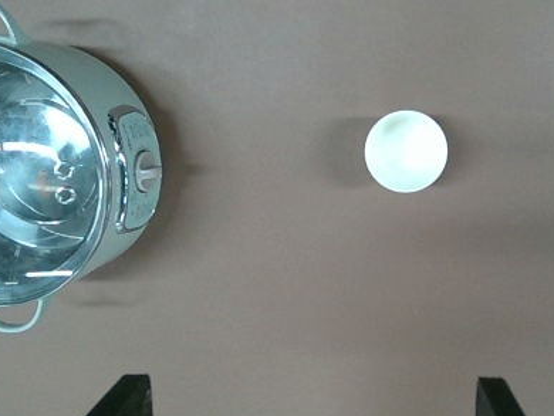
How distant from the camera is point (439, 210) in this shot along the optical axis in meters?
0.59

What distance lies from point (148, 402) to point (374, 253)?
47.6 centimetres

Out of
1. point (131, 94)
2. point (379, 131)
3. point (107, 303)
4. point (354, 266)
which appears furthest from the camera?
point (107, 303)

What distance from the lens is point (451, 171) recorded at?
580 millimetres

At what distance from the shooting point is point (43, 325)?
0.71m

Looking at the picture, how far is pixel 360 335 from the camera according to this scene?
2.094ft

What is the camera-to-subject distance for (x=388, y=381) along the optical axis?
644 millimetres

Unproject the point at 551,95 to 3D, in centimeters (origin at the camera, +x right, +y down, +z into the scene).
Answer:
(28.8, -11.8, 54.4)

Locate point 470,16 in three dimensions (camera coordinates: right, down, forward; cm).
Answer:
(19.9, -19.8, 54.2)

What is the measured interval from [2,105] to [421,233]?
1.485 feet

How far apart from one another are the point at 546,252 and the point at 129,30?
1.687ft

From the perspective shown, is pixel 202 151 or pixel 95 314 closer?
pixel 202 151

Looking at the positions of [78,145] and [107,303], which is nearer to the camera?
[78,145]

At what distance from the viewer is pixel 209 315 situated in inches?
26.20

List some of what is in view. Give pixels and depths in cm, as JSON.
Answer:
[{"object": "lidded cooking pot", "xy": [10, 183], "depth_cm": 58.9}]

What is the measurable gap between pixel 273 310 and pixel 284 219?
0.362 ft

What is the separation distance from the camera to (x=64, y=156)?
1.888ft

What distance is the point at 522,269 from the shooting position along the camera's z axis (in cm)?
58.8
